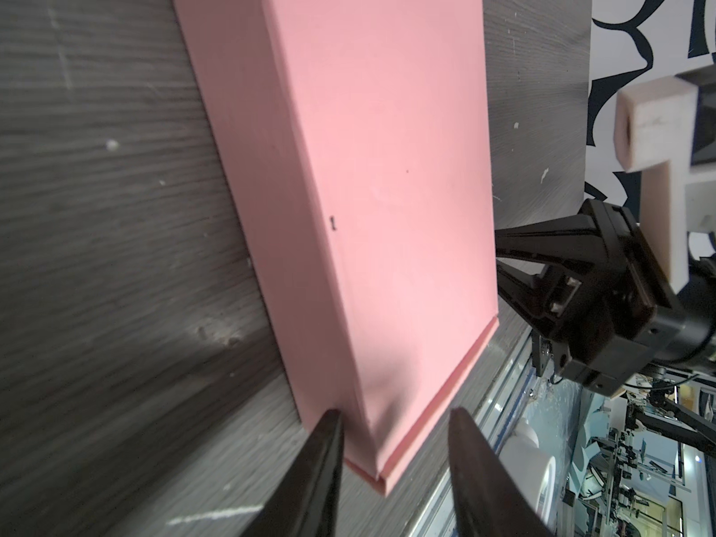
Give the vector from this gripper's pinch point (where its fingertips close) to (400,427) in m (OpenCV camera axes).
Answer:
(0.004, 0.004, 0.009)

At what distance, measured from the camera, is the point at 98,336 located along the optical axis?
0.271 feet

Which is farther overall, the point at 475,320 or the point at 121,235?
the point at 475,320

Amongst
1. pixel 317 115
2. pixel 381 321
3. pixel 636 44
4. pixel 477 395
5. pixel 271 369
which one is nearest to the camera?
pixel 317 115

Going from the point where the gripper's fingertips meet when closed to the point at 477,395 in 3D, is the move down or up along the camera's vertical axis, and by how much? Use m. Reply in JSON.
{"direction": "down", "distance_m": 0.056}

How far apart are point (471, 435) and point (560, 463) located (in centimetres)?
68.8

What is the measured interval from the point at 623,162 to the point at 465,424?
0.139m

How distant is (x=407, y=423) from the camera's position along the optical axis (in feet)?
0.350

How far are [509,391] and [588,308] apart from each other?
0.613ft

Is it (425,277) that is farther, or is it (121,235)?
(425,277)

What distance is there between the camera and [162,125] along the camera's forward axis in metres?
0.085

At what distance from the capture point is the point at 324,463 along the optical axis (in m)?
0.076

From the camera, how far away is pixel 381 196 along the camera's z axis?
88 millimetres

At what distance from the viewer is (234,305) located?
10.4cm

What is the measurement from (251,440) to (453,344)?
0.082 metres

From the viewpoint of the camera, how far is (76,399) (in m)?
0.082

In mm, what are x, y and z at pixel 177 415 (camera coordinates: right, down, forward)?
(-52, 40, 97)

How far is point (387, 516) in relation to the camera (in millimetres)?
179

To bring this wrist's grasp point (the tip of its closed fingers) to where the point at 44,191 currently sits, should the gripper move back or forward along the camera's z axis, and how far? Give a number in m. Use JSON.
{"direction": "back", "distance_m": 0.022}

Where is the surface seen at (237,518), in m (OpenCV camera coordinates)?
(-0.041, 0.081, 0.114)

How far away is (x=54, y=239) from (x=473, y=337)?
0.140 m

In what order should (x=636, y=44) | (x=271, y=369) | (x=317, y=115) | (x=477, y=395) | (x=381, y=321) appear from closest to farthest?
1. (x=317, y=115)
2. (x=381, y=321)
3. (x=271, y=369)
4. (x=477, y=395)
5. (x=636, y=44)

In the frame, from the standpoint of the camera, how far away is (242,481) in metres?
0.114

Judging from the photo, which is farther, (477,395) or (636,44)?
(636,44)

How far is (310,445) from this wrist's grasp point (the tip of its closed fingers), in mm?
28

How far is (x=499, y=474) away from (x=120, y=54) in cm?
12.7

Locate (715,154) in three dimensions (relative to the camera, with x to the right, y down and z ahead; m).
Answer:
(0.145, -0.043, 0.103)
